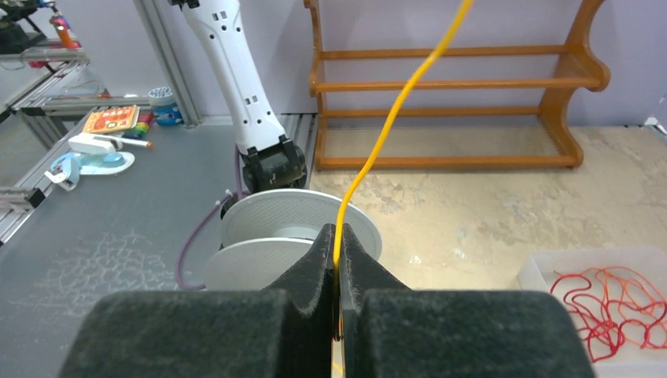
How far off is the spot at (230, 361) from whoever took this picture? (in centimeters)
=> 3 cm.
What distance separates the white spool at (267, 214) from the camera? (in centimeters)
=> 38 cm.
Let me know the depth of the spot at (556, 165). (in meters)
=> 0.64 m.
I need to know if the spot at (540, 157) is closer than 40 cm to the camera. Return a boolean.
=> False
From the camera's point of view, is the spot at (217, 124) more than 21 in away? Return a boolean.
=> True
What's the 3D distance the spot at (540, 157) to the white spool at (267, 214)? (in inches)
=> 21 in.
